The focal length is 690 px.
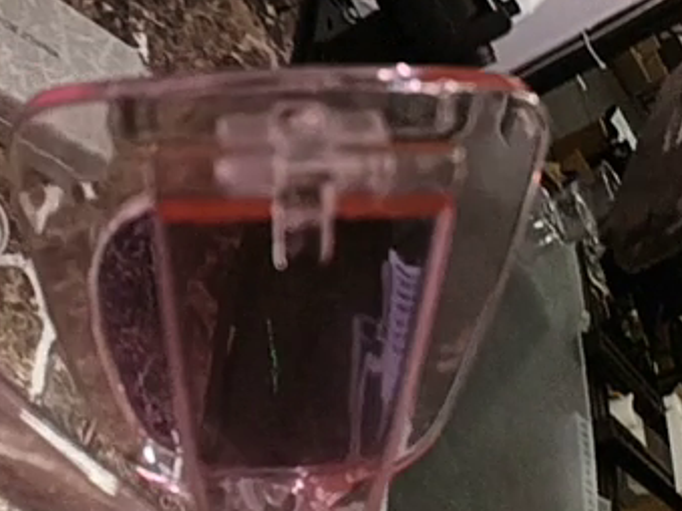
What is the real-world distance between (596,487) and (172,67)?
0.59 m

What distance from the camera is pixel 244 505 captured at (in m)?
0.07

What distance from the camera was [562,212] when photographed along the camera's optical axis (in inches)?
32.06

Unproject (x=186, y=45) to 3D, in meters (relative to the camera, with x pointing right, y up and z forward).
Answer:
(-0.094, 0.128, 0.400)

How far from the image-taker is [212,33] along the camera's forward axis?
42.6 centimetres

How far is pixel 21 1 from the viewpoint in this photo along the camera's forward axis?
259mm

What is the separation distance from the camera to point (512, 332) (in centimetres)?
62.4

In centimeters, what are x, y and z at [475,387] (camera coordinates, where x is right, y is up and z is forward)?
(10.5, -10.3, 52.8)

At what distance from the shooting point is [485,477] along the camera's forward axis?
0.49m

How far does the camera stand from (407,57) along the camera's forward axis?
46.2cm

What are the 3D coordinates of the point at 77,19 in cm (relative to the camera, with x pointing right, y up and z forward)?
(-11.9, 10.6, 28.4)

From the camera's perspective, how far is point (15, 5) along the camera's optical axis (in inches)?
10.09

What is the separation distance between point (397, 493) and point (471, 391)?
0.14 m

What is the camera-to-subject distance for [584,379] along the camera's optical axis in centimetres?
75.0
